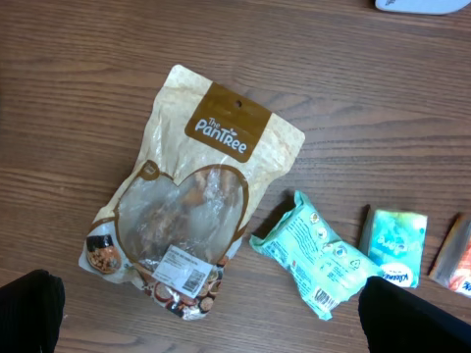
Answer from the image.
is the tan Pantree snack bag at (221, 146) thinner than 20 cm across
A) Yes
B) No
A
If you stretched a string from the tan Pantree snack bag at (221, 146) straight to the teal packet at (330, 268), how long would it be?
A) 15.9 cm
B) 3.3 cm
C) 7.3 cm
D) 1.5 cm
A
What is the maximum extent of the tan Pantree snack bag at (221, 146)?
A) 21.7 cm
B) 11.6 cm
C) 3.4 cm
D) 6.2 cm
A
